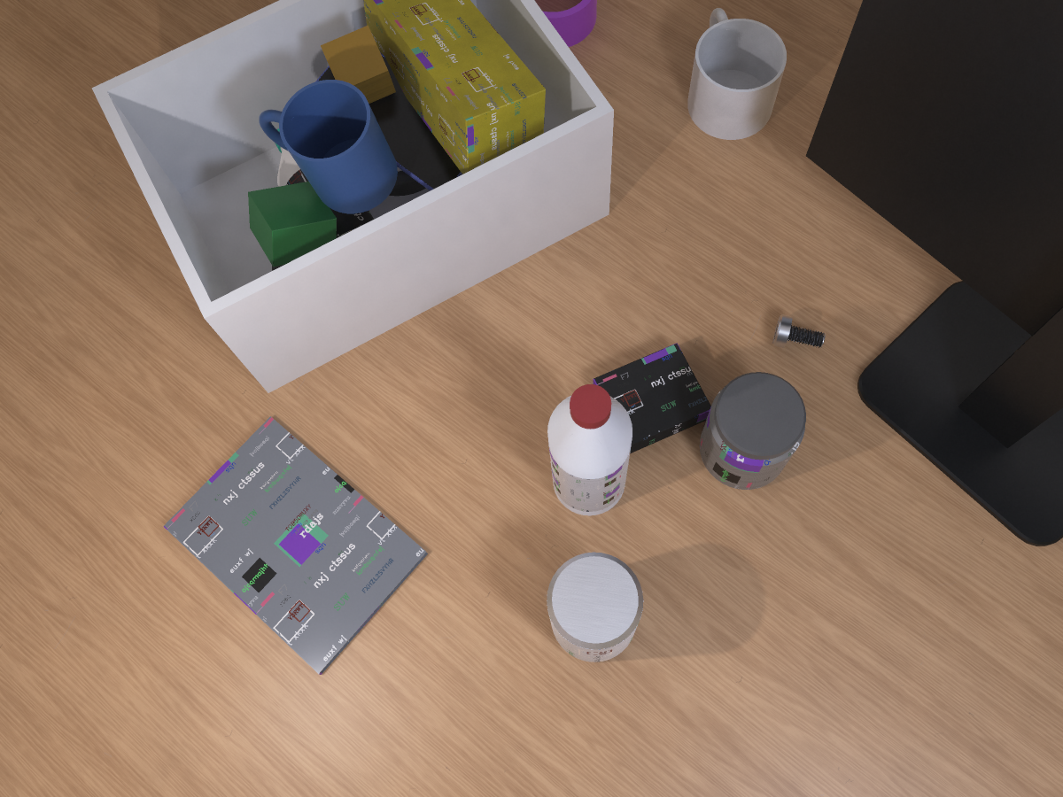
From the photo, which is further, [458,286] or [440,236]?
[458,286]

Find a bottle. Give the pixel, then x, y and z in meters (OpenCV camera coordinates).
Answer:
(589, 450), at (0.043, 0.039, 0.735)

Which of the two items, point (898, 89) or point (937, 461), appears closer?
point (898, 89)

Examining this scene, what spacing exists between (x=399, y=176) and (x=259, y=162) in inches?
6.34

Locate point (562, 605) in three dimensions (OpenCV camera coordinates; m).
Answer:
(0.024, 0.158, 0.750)

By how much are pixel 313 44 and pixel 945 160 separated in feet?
1.910

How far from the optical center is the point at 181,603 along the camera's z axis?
876mm

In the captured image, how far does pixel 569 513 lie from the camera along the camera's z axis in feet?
2.911

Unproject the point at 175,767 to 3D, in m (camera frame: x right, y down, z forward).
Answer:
(-0.300, 0.311, 0.828)

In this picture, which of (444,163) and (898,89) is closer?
(898,89)

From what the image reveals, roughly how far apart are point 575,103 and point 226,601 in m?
0.544

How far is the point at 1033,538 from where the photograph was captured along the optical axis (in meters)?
0.849

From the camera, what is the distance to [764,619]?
84.6 cm

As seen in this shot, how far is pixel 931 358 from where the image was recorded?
0.911 meters

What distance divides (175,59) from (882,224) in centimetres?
68.4

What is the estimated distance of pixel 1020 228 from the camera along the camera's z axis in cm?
71.6

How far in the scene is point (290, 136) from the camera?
0.828 meters

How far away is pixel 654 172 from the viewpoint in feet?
3.301
